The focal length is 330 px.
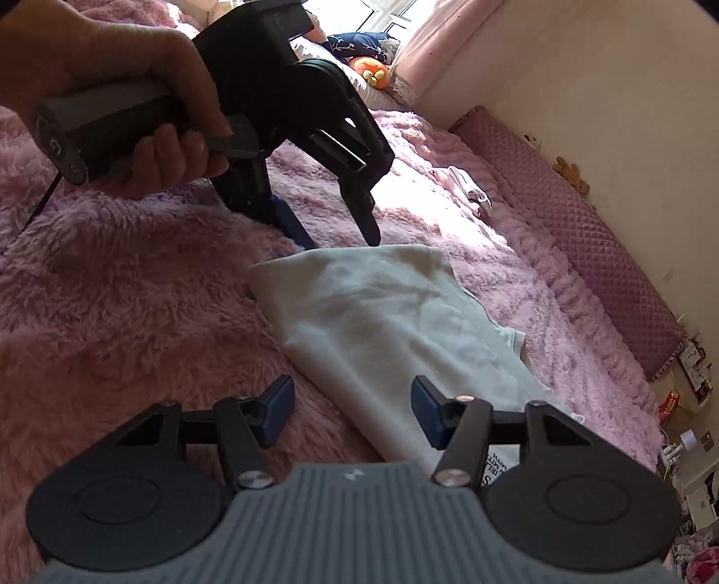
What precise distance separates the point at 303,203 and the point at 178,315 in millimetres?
186

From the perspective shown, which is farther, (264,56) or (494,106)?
(494,106)

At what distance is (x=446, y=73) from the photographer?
4.686 feet

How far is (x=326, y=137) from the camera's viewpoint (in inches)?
7.55

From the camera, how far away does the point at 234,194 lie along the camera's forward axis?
0.714 ft

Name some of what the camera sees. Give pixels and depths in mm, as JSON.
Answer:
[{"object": "quilted headboard", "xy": [598, 252], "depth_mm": 1527}, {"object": "orange plush toy", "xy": [371, 68], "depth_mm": 1281}]

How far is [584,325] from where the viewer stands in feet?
4.152

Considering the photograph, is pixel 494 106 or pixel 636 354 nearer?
pixel 636 354

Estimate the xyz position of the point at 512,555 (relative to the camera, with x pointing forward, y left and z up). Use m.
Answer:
(0.037, -0.025, -0.040)

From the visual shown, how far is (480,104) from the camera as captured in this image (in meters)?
1.885

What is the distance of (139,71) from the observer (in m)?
0.097

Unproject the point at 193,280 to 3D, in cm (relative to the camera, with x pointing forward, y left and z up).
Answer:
(16.2, 8.4, 1.2)

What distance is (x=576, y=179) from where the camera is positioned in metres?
1.698

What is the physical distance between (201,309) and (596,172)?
238.3cm

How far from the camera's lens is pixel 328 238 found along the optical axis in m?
0.282

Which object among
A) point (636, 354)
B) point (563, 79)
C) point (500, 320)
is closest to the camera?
point (500, 320)

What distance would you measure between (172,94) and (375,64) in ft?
5.090

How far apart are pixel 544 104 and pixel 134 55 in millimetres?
2540
